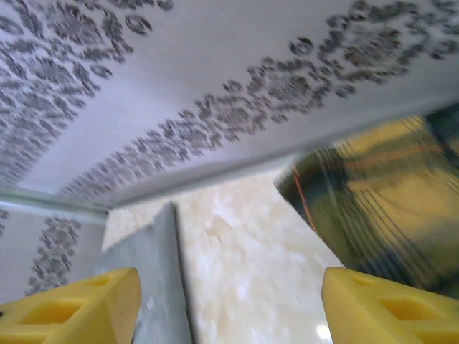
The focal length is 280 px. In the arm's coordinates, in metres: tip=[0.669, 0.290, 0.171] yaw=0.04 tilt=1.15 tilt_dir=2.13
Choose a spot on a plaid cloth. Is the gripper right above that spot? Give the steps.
Plaid cloth: at (376, 195)
Spot straight below the gripper: (397, 296)
Error right in the picture ≈ 0.016 m, after correcting for the viewing angle (in raw pixels, the point is left of the landing spot)
Error up in the picture ≈ 0.055 m
Picture right, in the arm's axes = (cos(yaw), sin(yaw)) = (cos(0.04), sin(0.04)) = (0.999, 0.040)
Picture up, in the arm's axes = (-sin(yaw), cos(yaw)) = (-0.040, 0.999)
Move = error right * picture right + error up * picture up = 0.016 * (0.999, 0.040) + 0.055 * (-0.040, 0.999) = (0.014, 0.056) m
Goal = tip + move = (0.669, 0.290) + (0.014, 0.056) = (0.683, 0.346) m
Distance to move = sqrt(0.014^2 + 0.056^2) = 0.058 m
Lined up (within 0.02 m)? 0.058 >= 0.02, so no
